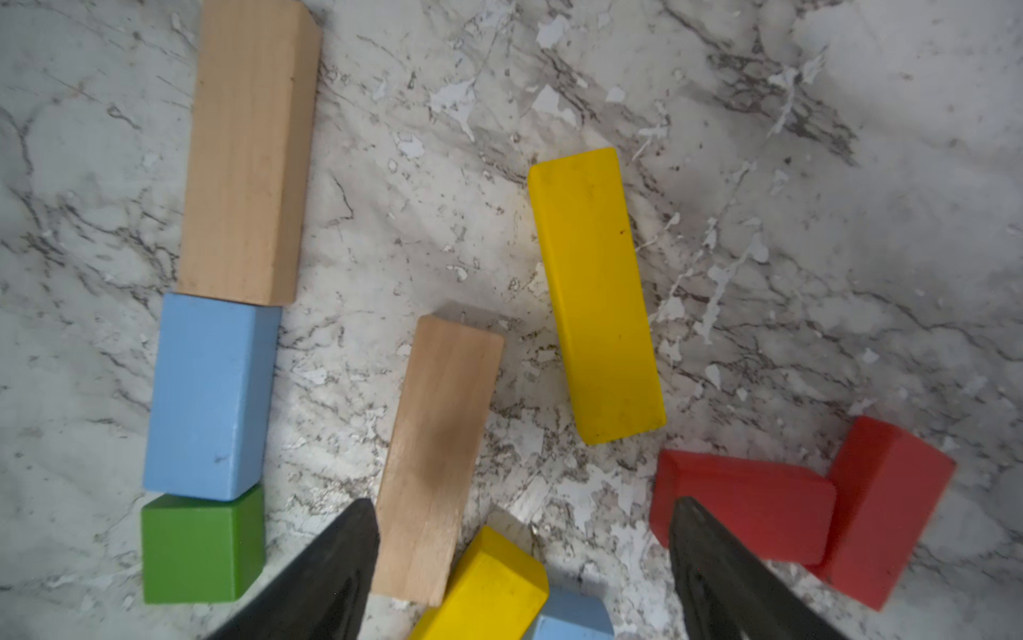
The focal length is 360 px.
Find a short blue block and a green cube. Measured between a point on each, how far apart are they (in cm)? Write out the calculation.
Short blue block: pixel (218, 338), depth ≈ 11.4 cm
Green cube: pixel (204, 554), depth ≈ 11.7 cm
Offset in the image plane ≈ 6.6 cm
Depth offset = 11.7 - 11.4 = 0.3 cm
Total distance = sqrt(offset in the image plane^2 + depth offset^2) = sqrt(6.6^2 + 0.3^2) = 6.6 cm
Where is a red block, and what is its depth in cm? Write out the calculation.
Location: (772, 501)
Edge pixels: (653, 495), (830, 519)
Span in pixels = sqrt((830 - 653)^2 + (519 - 495)^2) = 179 px
True span ≈ 6.3 cm
Distance = focal length * true span / span in pixels = 360 * 6.3 / 179 = 12.7 cm
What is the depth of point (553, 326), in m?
0.136
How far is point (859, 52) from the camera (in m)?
0.138
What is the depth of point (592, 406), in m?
0.123
